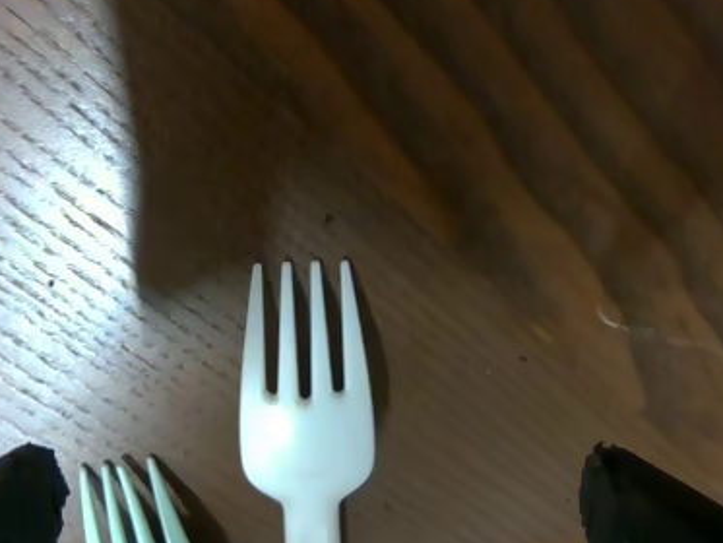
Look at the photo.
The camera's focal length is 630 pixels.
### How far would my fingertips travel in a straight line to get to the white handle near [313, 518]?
1.9in from the fingertips.

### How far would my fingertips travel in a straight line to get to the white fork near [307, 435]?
1.1in from the fingertips.

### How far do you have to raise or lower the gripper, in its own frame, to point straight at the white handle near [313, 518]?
You'd move 1.5in down.

